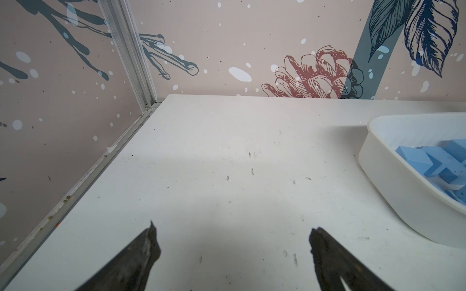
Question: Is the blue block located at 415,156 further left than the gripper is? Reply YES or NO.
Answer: NO

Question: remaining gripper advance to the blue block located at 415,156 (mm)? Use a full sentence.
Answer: Ignoring sideways offset, the blue block located at 415,156 is ahead of the fingertips along the approach axis by 135 mm.

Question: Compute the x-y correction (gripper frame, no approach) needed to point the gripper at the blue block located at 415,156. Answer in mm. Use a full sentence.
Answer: To line the gripper up with the blue block located at 415,156 in its own frame, it should move 260 mm right and 33 mm down.

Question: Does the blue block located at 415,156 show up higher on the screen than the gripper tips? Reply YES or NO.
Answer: YES.

